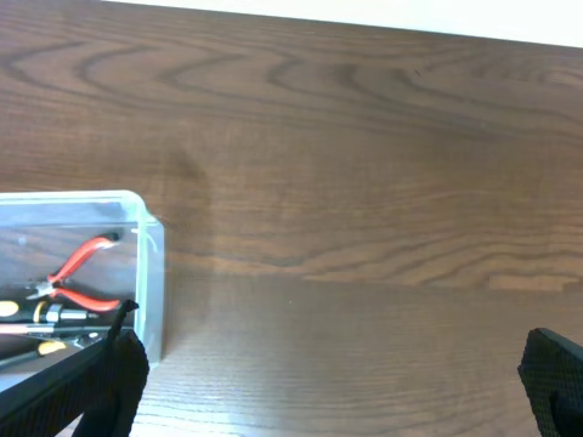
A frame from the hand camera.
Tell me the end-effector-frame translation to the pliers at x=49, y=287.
30.5 centimeters to the left / 17.3 centimeters down / 27.7 centimeters forward
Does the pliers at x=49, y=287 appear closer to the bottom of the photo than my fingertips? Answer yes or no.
No
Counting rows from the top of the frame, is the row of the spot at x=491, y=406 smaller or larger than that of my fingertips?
Larger
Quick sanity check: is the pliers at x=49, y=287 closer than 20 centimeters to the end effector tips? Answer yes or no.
No
